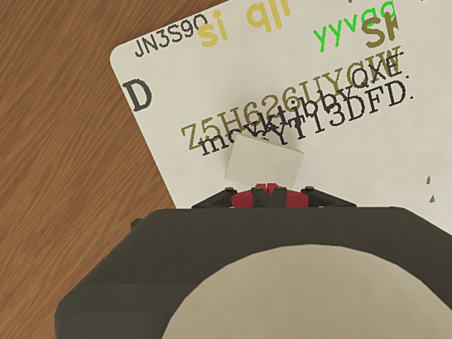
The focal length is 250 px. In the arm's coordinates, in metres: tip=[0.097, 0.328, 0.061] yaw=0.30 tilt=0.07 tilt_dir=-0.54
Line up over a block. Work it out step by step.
Block: pixel (262, 162)
Spot straight below the gripper: (257, 169)
Offset right in the image ≈ 0.005 m
Offset up in the image ≈ 0.005 m
Image right, in the arm's axes = (cos(yaw), sin(yaw)) = (cos(0.30), sin(0.30)) = (0.955, 0.296)
Image up, in the arm's axes = (-sin(yaw), cos(yaw)) = (-0.296, 0.955)
Move = offset right · image right + offset up · image up = 0.005 · (0.955, 0.296) + 0.005 · (-0.296, 0.955) = (0.003, 0.006) m
New position = tip + move = (0.097, 0.328) + (0.003, 0.006) = (0.100, 0.334) m
Distance to move = √(0.003² + 0.006²) = 0.007 m
Lined up to begin with (within 0.02 m)? 0.007 < 0.02, so yes
